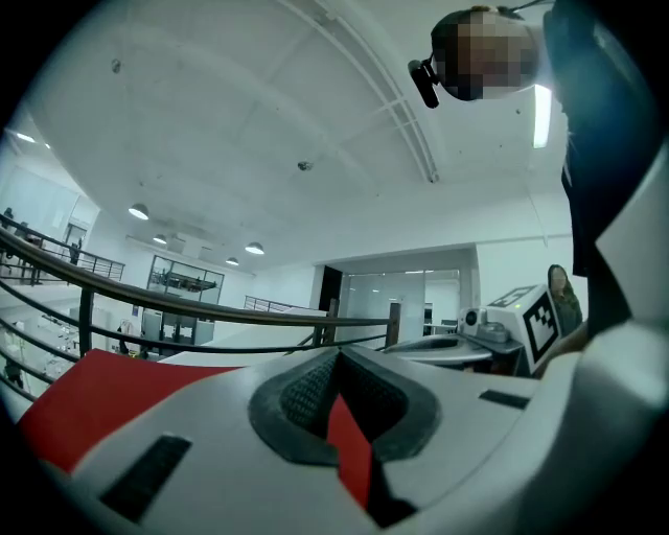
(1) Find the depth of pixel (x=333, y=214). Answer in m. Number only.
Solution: 3.83
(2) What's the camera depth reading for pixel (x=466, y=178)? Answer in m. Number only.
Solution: 2.04
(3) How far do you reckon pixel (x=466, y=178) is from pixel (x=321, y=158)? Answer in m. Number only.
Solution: 2.63
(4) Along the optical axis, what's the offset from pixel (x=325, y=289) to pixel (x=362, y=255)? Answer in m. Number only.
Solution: -1.67
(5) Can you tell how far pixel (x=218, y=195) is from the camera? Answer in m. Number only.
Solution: 3.47
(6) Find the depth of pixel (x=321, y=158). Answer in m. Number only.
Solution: 2.57
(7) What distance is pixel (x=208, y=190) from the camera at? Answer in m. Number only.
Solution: 3.24
